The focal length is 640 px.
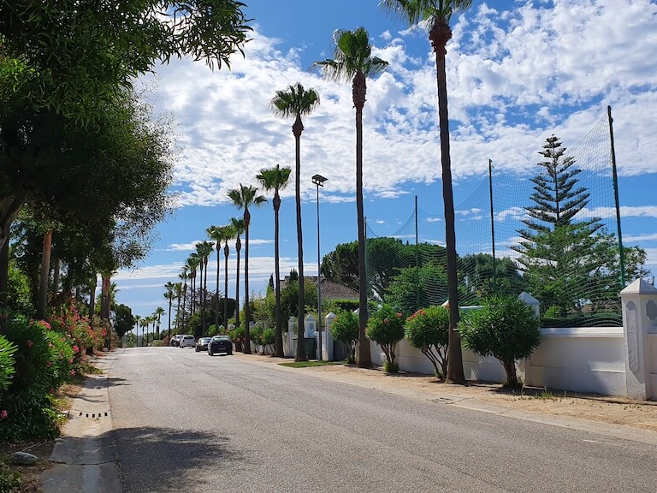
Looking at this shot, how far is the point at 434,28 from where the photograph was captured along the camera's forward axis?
20.3 meters

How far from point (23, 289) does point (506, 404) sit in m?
18.6

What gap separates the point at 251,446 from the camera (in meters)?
9.48

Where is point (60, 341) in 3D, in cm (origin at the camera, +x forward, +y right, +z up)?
(1329, -568, -200)

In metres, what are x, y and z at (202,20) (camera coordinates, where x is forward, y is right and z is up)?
(6.70, -1.33, 2.38)

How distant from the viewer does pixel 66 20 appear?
616 centimetres

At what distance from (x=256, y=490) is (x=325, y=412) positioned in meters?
6.34

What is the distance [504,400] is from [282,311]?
46.5 m

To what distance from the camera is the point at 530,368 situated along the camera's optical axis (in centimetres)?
1788

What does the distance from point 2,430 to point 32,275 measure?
19277 millimetres

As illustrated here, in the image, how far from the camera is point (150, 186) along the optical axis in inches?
582

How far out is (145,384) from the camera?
2064cm

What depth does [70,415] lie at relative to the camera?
13.2 metres

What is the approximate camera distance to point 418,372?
24537 mm

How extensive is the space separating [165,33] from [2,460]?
200 inches

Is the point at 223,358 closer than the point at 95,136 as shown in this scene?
No

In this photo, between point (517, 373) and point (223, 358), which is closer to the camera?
point (517, 373)

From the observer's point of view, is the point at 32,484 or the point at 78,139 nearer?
the point at 32,484

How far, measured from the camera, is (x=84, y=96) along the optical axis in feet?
21.8

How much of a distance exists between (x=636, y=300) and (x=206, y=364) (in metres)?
23.4

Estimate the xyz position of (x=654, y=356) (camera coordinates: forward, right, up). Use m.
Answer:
(14.15, 6.96, -2.36)

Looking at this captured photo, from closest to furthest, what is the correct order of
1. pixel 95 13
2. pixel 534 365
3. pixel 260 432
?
1. pixel 95 13
2. pixel 260 432
3. pixel 534 365

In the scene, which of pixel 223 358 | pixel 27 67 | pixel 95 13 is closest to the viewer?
pixel 95 13
